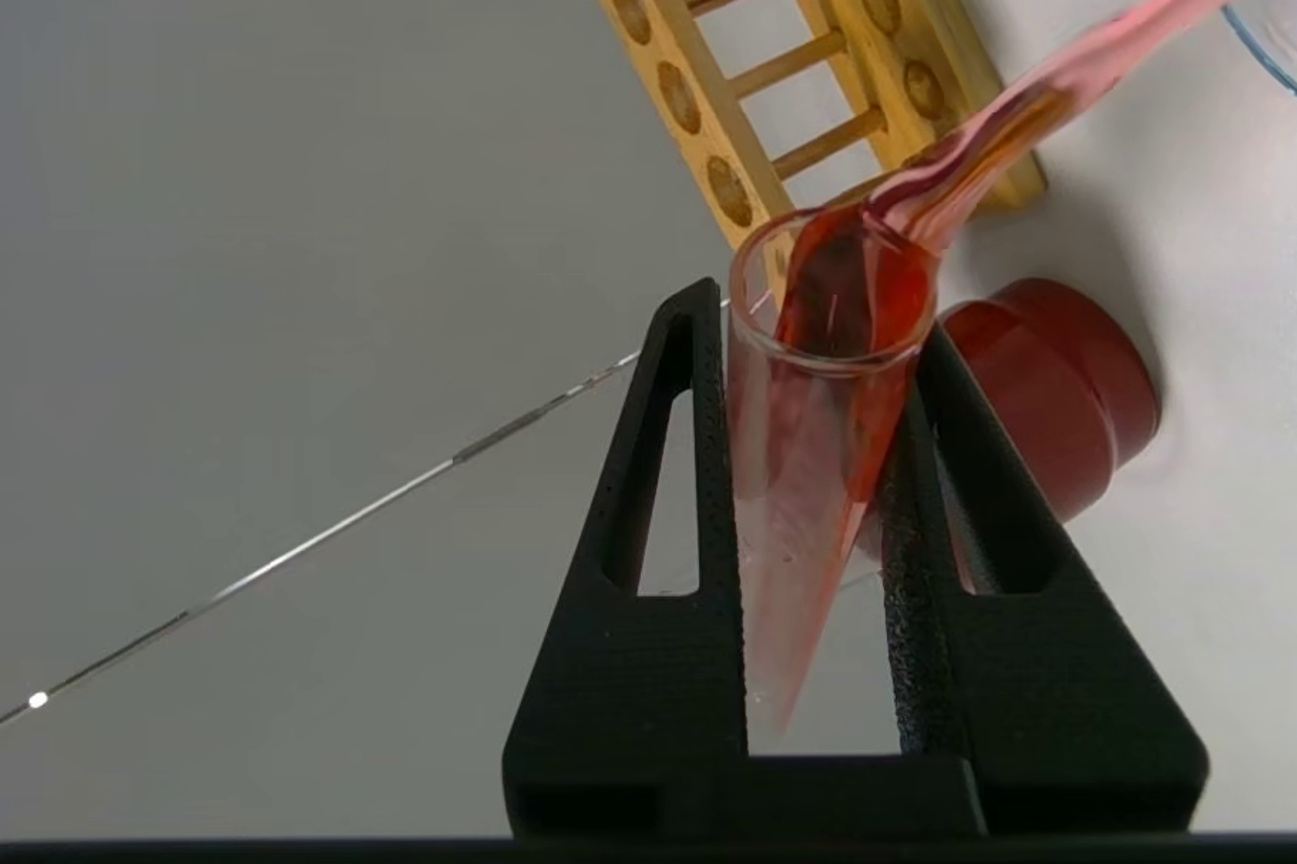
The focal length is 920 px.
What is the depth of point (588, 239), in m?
0.457
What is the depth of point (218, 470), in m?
0.408
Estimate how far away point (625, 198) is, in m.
0.462
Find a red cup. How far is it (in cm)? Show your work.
Position in the image: (1051, 356)
Edge pixels: (1009, 285), (1116, 467)
Size in the image = √((1116 - 1009)² + (467 - 285)²) = 211 px
True size ≈ 6.5 cm
Depth = focal length × true size / size in the image = 920 × 6.5 / 211 = 28.3 cm
